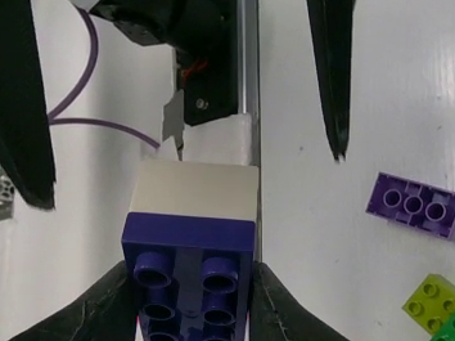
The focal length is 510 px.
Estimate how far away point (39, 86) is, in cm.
15.4
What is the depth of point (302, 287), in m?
0.424
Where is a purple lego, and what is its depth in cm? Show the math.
Pixel: (408, 202)
Endpoints: (409, 225), (423, 184)
Size in the image = √((423 - 409)² + (225 - 184)²) = 43 px
True size ≈ 3.0 cm
Distance = focal length · true size / size in the image = 510 · 3.0 / 43 = 35.6 cm
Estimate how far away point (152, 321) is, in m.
0.145
